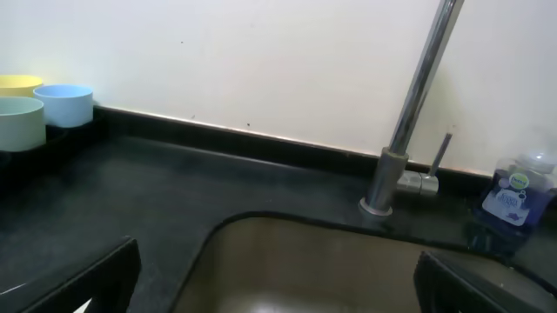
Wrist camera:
Question: A vertical line sweeps across the photo from right to left. Which does it reach last, the faucet located at (409, 113) or the blue bottle located at (518, 196)?
Answer: the faucet

Question: Turning the picture 90 degrees anticlockwise into portrait, which half would hold the blue bottle located at (518, 196), the bottom or top?
Answer: top

